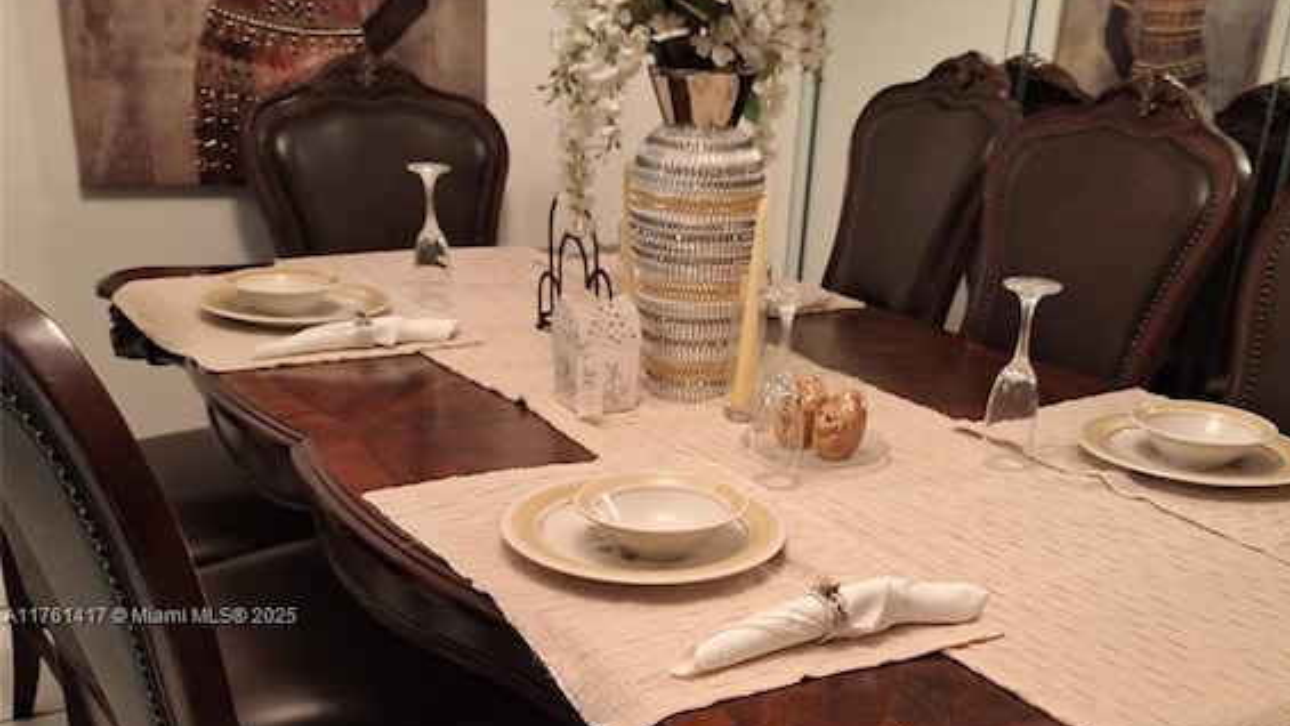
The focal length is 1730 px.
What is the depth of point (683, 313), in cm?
204.5
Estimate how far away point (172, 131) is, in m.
2.95
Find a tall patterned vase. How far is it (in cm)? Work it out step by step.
Location: (692, 231)
Opposite edges: (683, 400), (702, 71)
Apparent size = √((702 - 683)² + (400 - 71)²) = 330 px
Physical size ≈ 38.2 cm
Distance = focal length × physical size / apparent size = 1730 × 38.2 / 330 = 200.3 cm
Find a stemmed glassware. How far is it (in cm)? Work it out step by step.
Location: (777, 402)
Opposite edges: (775, 487), (784, 281)
Apparent size = √((784 - 775)² + (487 - 281)²) = 206 px
Physical size ≈ 22.1 cm
Distance = focal length × physical size / apparent size = 1730 × 22.1 / 206 = 185.6 cm
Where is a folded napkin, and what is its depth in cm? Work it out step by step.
Location: (832, 619)
Opposite edges: (670, 667), (987, 592)
Apparent size = √((987 - 670)² + (667 - 592)²) = 326 px
Physical size ≈ 27.5 cm
Distance = focal length × physical size / apparent size = 1730 × 27.5 / 326 = 145.9 cm
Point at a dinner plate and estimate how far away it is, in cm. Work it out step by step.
Location: (610, 565)
Opposite edges: (503, 533), (775, 553)
Apparent size = √((775 - 503)² + (553 - 533)²) = 273 px
Physical size ≈ 25.0 cm
Distance = focal length × physical size / apparent size = 1730 × 25.0 / 273 = 158.4 cm
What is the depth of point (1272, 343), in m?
2.22
